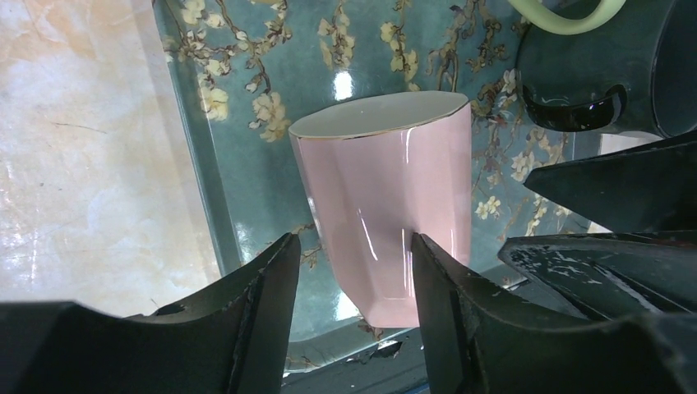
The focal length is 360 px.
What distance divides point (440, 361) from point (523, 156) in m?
0.224

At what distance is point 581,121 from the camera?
186 millimetres

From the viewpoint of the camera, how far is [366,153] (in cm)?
13.3

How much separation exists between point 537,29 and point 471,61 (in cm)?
4.8

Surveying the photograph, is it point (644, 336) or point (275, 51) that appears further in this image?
point (275, 51)

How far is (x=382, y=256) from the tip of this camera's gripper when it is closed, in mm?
14

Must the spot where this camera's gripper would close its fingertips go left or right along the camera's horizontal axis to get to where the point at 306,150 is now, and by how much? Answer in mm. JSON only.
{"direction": "left", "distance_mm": 19}

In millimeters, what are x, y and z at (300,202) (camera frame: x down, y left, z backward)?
(3, 32, -209)

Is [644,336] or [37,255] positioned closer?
[644,336]

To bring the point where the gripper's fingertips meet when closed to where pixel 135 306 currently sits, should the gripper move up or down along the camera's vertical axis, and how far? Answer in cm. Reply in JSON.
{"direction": "down", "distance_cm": 4.0}

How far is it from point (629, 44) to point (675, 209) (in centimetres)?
8.6

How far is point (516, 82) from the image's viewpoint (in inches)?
9.94

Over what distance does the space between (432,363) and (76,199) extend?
17.4 centimetres

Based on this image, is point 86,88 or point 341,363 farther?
point 341,363

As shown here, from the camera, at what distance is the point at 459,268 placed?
0.104 m

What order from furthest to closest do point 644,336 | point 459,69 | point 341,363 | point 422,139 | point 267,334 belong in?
point 341,363, point 459,69, point 422,139, point 267,334, point 644,336

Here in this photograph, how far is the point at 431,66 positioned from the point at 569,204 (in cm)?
11.5

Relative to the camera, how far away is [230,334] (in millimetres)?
65

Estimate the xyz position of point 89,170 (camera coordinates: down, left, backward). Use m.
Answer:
(-0.013, 0.125, -0.166)

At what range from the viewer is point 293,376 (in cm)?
24.2

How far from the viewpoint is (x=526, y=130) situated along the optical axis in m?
0.271

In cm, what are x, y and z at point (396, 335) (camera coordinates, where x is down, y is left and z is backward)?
(10.6, -3.2, -27.1)

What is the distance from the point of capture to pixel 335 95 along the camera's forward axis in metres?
0.201

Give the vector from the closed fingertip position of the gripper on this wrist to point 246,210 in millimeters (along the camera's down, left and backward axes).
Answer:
(-12, 60, -48)

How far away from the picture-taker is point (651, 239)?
12.4 cm

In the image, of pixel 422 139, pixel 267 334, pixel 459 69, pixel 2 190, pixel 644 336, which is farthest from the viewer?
pixel 459 69

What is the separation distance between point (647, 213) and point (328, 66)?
18.3 cm
